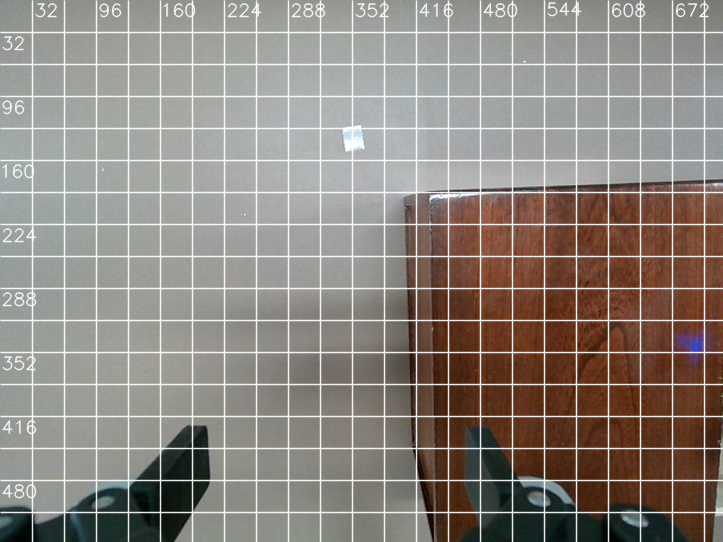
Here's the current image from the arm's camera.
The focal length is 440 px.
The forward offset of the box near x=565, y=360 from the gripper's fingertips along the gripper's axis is 204 millimeters.
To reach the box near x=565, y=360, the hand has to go right.
